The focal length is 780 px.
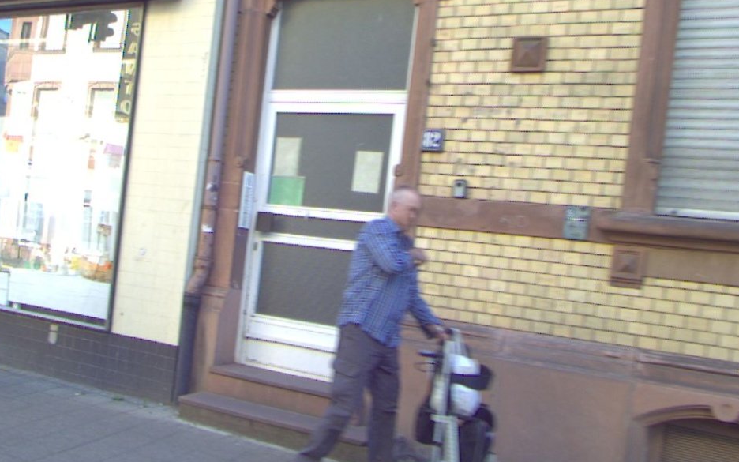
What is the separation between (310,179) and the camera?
244 inches

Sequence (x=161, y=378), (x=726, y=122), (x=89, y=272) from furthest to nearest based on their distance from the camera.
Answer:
1. (x=89, y=272)
2. (x=161, y=378)
3. (x=726, y=122)

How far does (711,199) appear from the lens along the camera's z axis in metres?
5.09

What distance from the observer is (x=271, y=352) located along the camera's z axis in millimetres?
6188

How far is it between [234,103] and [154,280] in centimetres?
154

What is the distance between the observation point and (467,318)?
5.41 metres

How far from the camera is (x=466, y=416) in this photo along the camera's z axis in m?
4.29

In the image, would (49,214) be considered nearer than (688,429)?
No

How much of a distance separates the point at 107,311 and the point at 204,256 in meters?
1.10

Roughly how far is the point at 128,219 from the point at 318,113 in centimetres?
181

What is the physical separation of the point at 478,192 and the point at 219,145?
2.10 metres

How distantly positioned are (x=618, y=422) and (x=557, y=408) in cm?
36

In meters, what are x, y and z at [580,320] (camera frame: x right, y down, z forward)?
(1.32, 0.55, 5.13)

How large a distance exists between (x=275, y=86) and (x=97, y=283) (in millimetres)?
2262

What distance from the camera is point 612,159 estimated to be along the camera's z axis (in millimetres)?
5134

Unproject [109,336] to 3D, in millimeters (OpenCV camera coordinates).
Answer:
(-2206, 852, 6342)

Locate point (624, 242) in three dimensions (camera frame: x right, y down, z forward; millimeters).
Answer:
(1546, 72, 5046)

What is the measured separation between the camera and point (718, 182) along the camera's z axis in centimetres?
508

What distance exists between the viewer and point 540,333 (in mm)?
5228

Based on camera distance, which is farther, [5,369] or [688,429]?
[5,369]

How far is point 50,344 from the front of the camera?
657 centimetres

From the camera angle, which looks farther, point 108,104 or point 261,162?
point 108,104

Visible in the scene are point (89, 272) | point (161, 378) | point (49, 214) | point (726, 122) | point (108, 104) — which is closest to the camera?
point (726, 122)
